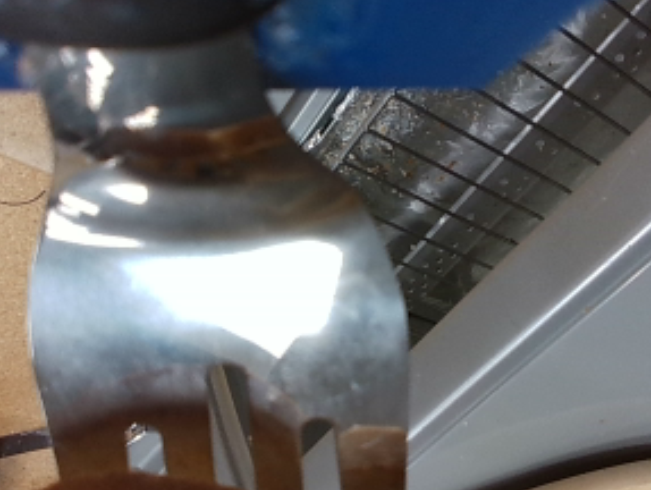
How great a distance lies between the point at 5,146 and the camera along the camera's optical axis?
408mm

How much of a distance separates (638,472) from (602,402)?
0.113 ft

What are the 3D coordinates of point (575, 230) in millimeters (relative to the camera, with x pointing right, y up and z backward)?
(69, 4, -193)

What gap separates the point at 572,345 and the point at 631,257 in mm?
36

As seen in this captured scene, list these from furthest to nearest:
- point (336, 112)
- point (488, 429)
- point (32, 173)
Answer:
point (32, 173) > point (336, 112) > point (488, 429)

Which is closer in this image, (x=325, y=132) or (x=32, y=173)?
(x=325, y=132)

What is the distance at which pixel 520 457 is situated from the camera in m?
0.254

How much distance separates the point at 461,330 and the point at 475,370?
1.4 centimetres

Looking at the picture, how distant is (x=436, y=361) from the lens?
0.223m

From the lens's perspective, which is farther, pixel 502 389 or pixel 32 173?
pixel 32 173

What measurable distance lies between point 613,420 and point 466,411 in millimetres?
58

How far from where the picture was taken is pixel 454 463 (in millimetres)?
249

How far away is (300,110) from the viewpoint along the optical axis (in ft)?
1.076

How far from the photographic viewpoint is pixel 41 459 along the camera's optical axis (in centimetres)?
62.7

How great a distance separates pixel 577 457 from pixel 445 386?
74mm

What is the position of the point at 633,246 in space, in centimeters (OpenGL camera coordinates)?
(8.3, 0.0, -18.9)

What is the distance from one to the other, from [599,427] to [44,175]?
1.117 feet

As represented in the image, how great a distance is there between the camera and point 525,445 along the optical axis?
249 mm

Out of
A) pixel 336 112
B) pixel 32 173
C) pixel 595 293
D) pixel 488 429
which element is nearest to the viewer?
pixel 595 293

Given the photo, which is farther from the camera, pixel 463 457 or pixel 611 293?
pixel 463 457

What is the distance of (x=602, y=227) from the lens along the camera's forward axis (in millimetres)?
189

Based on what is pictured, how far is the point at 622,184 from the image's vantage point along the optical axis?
0.607ft

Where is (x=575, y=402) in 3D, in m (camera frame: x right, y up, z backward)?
(0.084, -0.053, -0.236)
